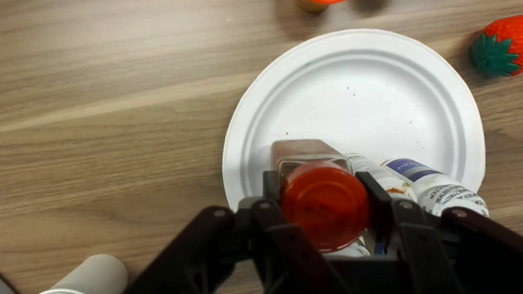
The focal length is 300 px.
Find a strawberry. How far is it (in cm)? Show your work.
Position in the image: (496, 48)
Edge pixels: (496, 20), (496, 75)
Apparent size = 75 − 20 = 55 px
True size ≈ 4.1 cm
Depth = focal length × true size ÷ apparent size = 300 × 4.1 ÷ 55 = 22.4 cm
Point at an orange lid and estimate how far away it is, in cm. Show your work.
Position in the image: (324, 201)
Edge pixels: (292, 171), (359, 235)
Apparent size = √((359 − 292)² + (235 − 171)²) = 93 px
True size ≈ 4.5 cm
Depth = focal length × true size ÷ apparent size = 300 × 4.5 ÷ 93 = 14.5 cm
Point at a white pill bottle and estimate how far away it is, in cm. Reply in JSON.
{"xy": [440, 192], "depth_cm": 19.4}
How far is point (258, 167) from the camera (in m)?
0.263
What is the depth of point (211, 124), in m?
0.258
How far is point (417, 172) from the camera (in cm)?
22.4
